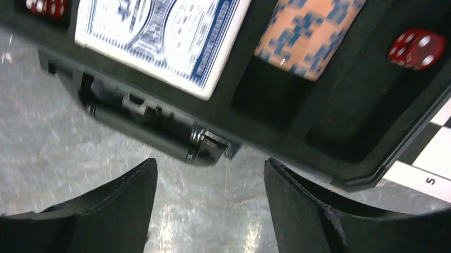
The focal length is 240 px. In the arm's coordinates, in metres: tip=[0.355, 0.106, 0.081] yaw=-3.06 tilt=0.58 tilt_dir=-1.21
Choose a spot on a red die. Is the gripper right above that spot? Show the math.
Red die: pixel (417, 49)
Where the gripper would land: (216, 147)
Gap right in the picture ≈ 0.110 m
Gap up in the picture ≈ 0.066 m
Picture right, in the arm's axes = (cos(yaw), sin(yaw)) = (cos(-3.06), sin(-3.06)) = (-0.997, -0.082)
Picture up, in the arm's axes = (-sin(yaw), cos(yaw)) = (0.082, -0.997)
Move = gap right × picture right + gap up × picture up = 0.110 × (-0.997, -0.082) + 0.066 × (0.082, -0.997) = (-0.104, -0.075) m
New position = tip + move = (0.355, 0.106) + (-0.104, -0.075) = (0.251, 0.031) m
Length of the move = √((-0.104)² + (-0.075)²) = 0.128 m
Lined up (within 0.02 m)? 0.128 ≥ 0.02, so no
